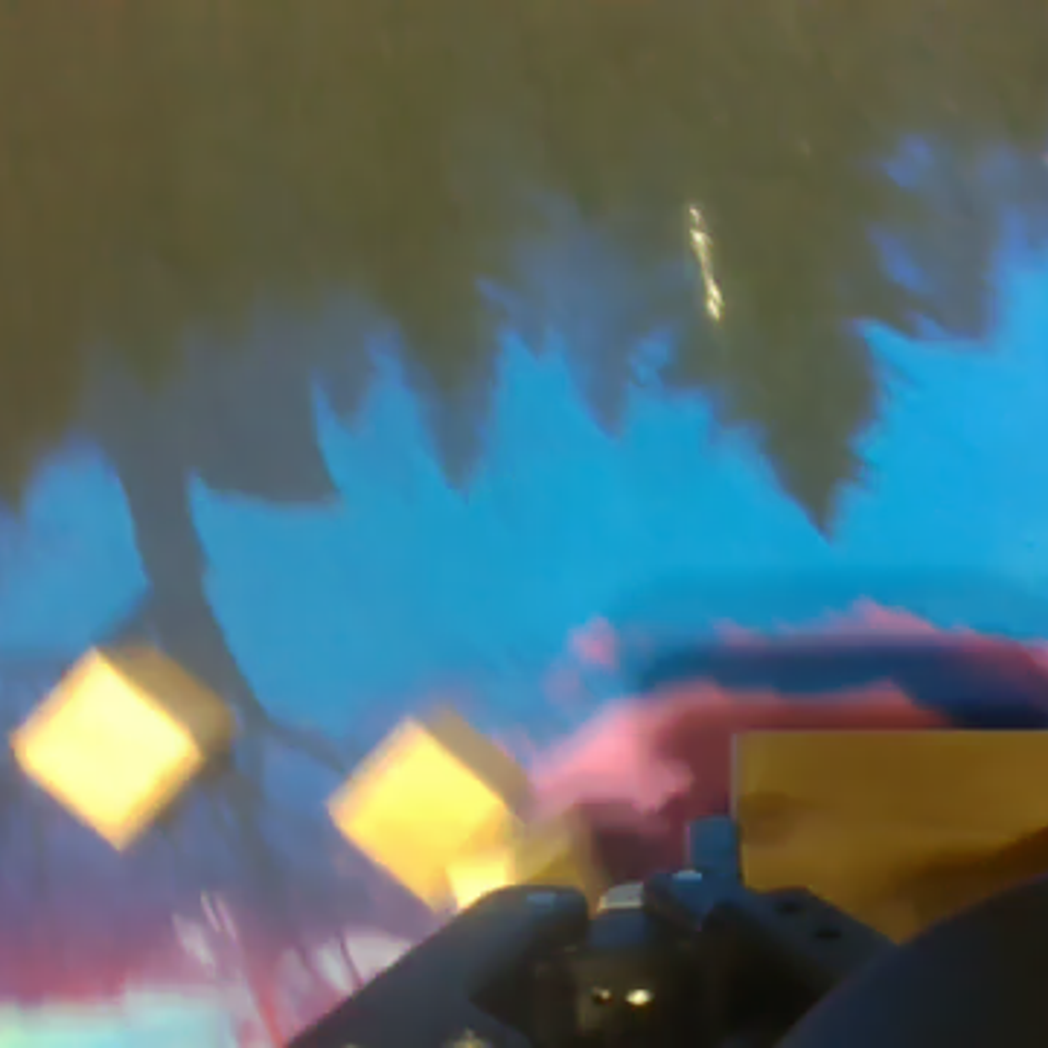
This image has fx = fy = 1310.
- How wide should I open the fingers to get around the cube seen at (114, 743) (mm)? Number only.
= 36
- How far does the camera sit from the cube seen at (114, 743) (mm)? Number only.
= 295
